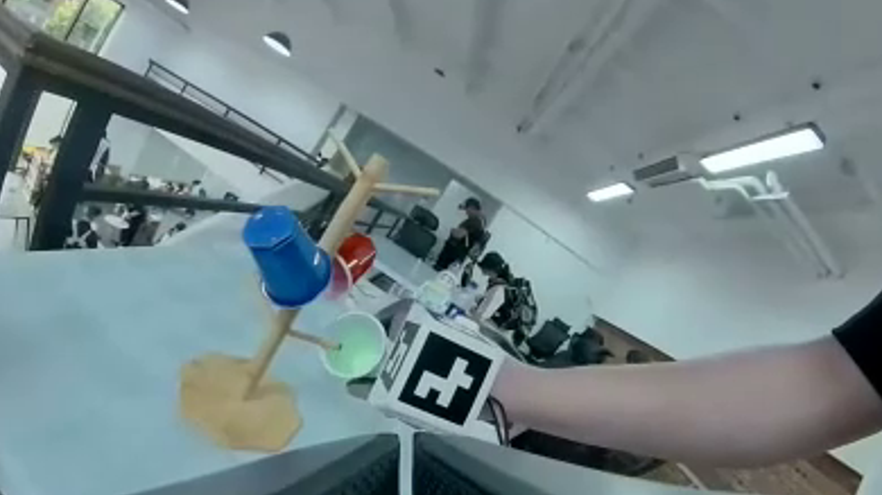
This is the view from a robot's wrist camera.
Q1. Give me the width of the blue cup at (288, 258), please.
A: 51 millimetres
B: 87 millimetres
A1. A: 51 millimetres

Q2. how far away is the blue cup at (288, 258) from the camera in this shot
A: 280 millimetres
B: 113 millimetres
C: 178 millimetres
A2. A: 280 millimetres

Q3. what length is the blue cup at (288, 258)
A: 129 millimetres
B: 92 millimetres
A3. B: 92 millimetres

